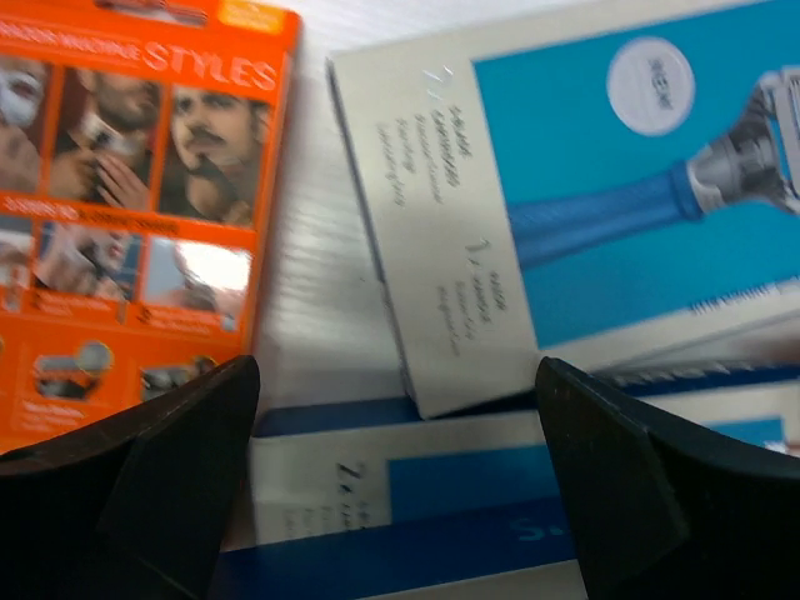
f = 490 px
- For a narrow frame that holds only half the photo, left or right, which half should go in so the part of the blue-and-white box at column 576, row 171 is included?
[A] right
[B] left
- [A]
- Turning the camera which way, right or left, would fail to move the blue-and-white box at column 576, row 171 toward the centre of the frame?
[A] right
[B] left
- [B]
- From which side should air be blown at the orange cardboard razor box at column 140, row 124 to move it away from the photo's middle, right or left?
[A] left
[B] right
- [B]
